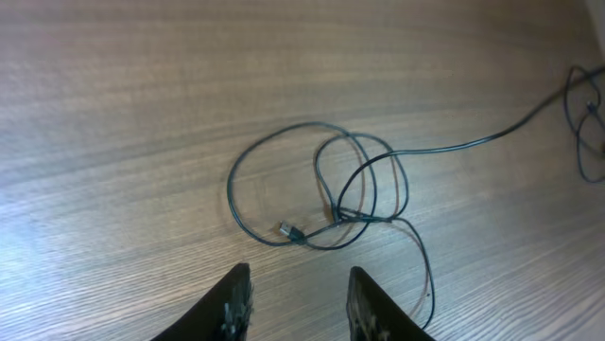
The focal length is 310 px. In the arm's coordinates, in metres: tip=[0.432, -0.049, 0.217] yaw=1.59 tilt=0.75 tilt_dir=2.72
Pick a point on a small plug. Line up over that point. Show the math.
Small plug: at (295, 235)
Where the gripper would land: (213, 248)
Offset right in the image ≈ 0.089 m
Offset up in the image ≈ 0.014 m
Image right, in the arm's axes = (cos(yaw), sin(yaw)) = (cos(1.59), sin(1.59)) = (-0.019, 1.000)
Image up, in the arm's axes = (-sin(yaw), cos(yaw)) = (-1.000, -0.019)
Move = offset right × image right + offset up × image up = 0.089 × (-0.019, 1.000) + 0.014 × (-1.000, -0.019) = (-0.016, 0.089) m
New position = tip + move = (0.432, -0.049) + (-0.016, 0.089) = (0.416, 0.040) m
Distance to move = √((-0.016)² + 0.089²) = 0.090 m
Lined up to begin with (within 0.02 m)? 0.090 ≥ 0.02, so no
